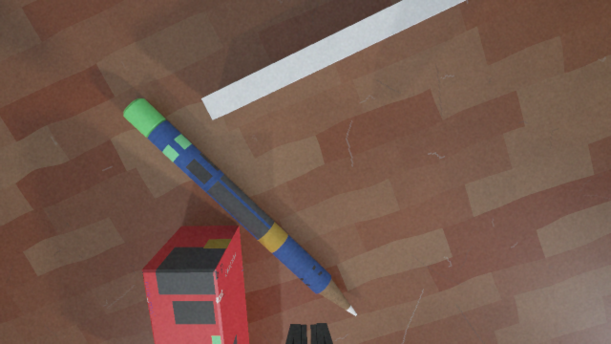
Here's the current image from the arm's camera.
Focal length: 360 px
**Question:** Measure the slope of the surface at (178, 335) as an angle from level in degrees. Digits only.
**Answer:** 0

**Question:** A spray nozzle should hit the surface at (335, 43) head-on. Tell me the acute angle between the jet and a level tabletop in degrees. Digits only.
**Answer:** 90

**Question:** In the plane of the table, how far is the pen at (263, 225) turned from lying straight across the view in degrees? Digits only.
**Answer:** 46

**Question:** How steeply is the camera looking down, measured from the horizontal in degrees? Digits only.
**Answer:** 74

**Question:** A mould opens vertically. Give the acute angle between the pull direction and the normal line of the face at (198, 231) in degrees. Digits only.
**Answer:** 90

